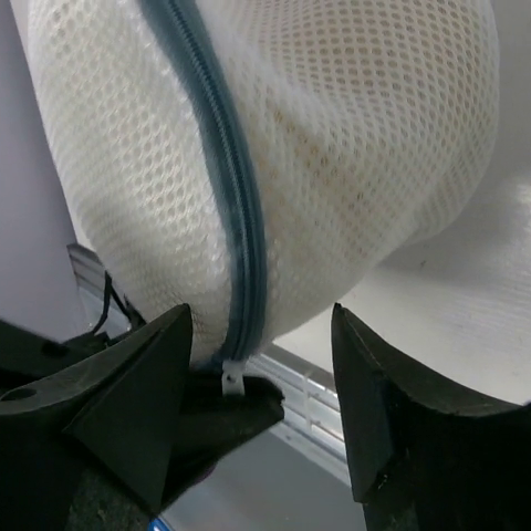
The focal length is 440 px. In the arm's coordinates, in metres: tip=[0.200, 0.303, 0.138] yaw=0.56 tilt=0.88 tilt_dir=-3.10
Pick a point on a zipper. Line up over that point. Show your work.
Zipper: pixel (236, 221)
Spot straight below the gripper: (444, 220)
Error right in the image ~ 0.006 m (measured in the arm's xy plane; from this camera angle, the point appears left of the landing spot)
Error up in the image ~ 0.041 m
Image right, in the arm's axes = (cos(yaw), sin(yaw)) = (cos(0.56), sin(0.56)) = (0.847, 0.531)
Image up, in the arm's axes = (-sin(yaw), cos(yaw)) = (-0.531, 0.847)
Move = error right * image right + error up * image up = 0.006 * (0.847, 0.531) + 0.041 * (-0.531, 0.847) = (-0.017, 0.038) m
New position = tip + move = (0.200, 0.303) + (-0.017, 0.038) = (0.183, 0.341) m
Distance to move = sqrt((-0.017)**2 + 0.038**2) = 0.042 m
Lined up to begin with (within 0.02 m)? 0.042 >= 0.02, so no
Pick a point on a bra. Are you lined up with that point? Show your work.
Bra: pixel (355, 100)
Spot straight below the gripper: (444, 220)
Error right in the image ~ 0.009 m (measured in the arm's xy plane; from this camera angle, the point appears left of the landing spot)
Error up in the image ~ 0.069 m
Image right, in the arm's axes = (cos(yaw), sin(yaw)) = (cos(0.56), sin(0.56)) = (0.847, 0.531)
Image up, in the arm's axes = (-sin(yaw), cos(yaw)) = (-0.531, 0.847)
Move = error right * image right + error up * image up = 0.009 * (0.847, 0.531) + 0.069 * (-0.531, 0.847) = (-0.029, 0.063) m
New position = tip + move = (0.200, 0.303) + (-0.029, 0.063) = (0.171, 0.366) m
Distance to move = sqrt((-0.029)**2 + 0.063**2) = 0.069 m
Lined up (within 0.02 m)? 0.069 >= 0.02, so no
